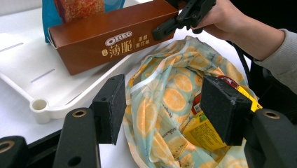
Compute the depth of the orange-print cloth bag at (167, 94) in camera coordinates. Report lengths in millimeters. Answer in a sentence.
The distance between the lens and the orange-print cloth bag at (167, 94) is 289 mm.
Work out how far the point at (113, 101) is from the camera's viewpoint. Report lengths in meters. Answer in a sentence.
The point at (113, 101) has a depth from the camera of 0.075 m.
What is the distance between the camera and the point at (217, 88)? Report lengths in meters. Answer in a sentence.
The z-distance from the camera to the point at (217, 88) is 0.085 m.
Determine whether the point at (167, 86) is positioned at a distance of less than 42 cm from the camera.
Yes
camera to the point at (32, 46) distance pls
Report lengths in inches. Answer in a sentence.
The z-distance from the camera to the point at (32, 46) is 9.1 in.
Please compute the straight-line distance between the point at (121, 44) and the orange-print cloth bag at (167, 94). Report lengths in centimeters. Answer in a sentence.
The actual distance between the point at (121, 44) and the orange-print cloth bag at (167, 94) is close to 12.5 cm.
